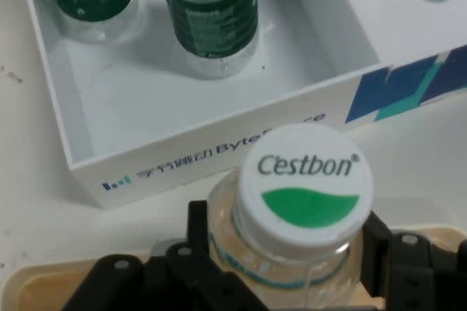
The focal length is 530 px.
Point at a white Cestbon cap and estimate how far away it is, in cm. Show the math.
Position in the image: (304, 195)
Edges: (296, 260), (314, 124)
Span in pixels = sqrt((314 - 296)^2 + (260 - 124)^2) = 137 px
Physical span ≈ 3.9 cm
Distance from the camera = focal length * physical span / span in pixels = 530 * 3.9 / 137 = 15.1 cm
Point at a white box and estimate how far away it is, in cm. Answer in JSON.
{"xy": [147, 128], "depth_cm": 39.3}
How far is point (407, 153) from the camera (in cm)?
37.3
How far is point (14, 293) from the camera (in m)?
0.35
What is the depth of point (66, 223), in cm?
37.6
